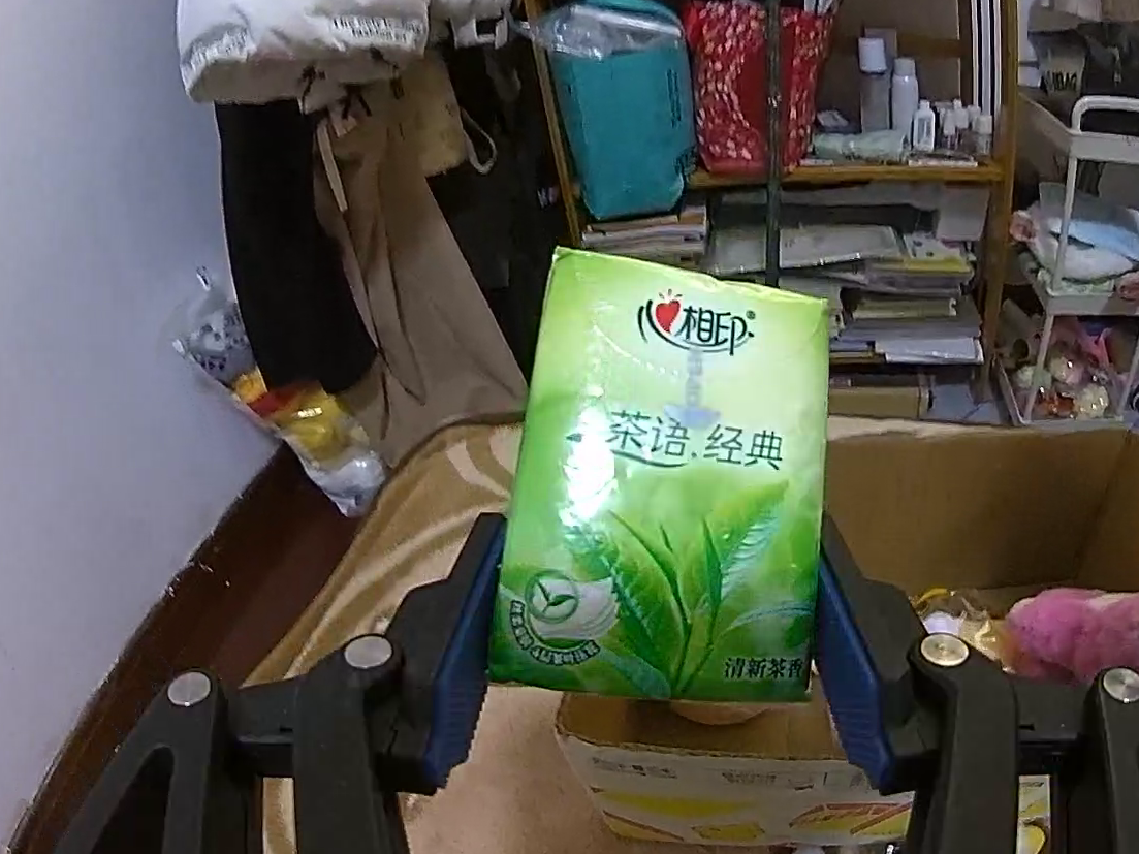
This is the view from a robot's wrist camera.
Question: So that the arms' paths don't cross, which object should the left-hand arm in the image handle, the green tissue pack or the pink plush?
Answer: the green tissue pack

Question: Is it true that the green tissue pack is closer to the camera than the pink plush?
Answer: yes

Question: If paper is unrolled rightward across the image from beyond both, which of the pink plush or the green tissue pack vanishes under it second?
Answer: the pink plush

